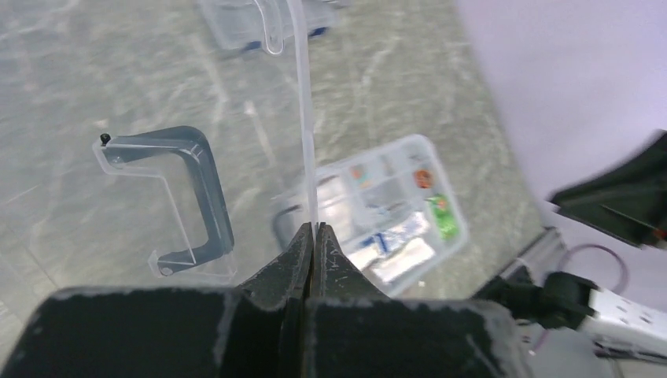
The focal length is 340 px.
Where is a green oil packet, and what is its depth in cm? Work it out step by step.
Pixel: (438, 202)
Opposite edges: (435, 195), (452, 237)
Size in the image = √((452 − 435)² + (237 − 195)²) = 45 px
Actual size ≈ 5.9 cm
Distance = focal length × actual size ÷ size in the image = 340 × 5.9 ÷ 45 = 44.6 cm
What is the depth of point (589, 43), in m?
0.672
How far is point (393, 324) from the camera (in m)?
0.032
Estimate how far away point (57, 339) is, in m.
0.031
